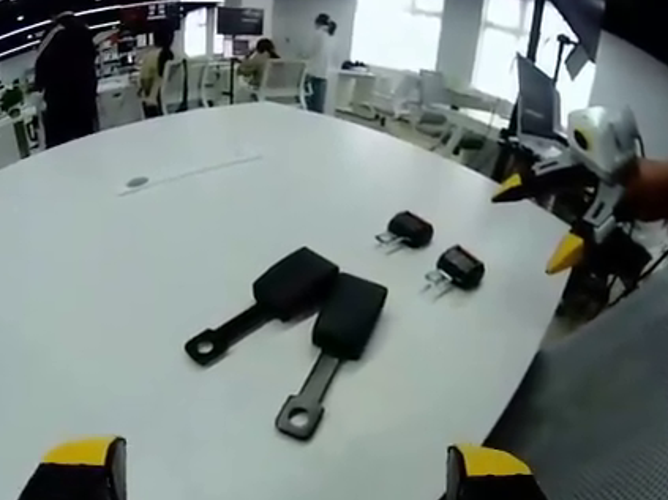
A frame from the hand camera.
- Depth of point 458,409 from the viewer, in cm?
- 23.8 cm
- Depth of point 326,450 from the viewer, in cm?
- 19.8 cm
- Depth of point 139,379 from the viewer, in cm?
- 21.3 cm
- Depth of point 150,144 from the viewer, in cm?
- 65.1 cm
- Depth of point 2,291 from the viewer, in cm?
- 24.4 cm
- Depth of point 206,142 from the viewer, in cm?
- 67.1 cm
- how far between point 206,142 and point 458,409
In cm, please.
- 68.2 cm
- What's the distance between point 424,43 and point 326,450, in cm?
- 482.9 cm
